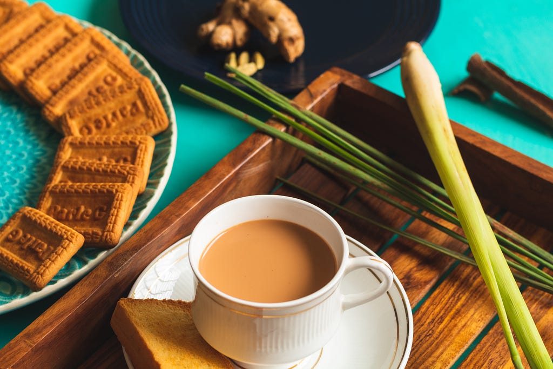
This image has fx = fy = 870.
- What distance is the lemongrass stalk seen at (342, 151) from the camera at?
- 17.4 inches
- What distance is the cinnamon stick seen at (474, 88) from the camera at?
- 22.8 inches
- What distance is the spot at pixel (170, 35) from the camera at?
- 22.9 inches
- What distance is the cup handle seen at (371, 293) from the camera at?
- 14.3 inches
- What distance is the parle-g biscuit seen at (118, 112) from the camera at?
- 19.4 inches
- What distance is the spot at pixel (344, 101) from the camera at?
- 19.3 inches
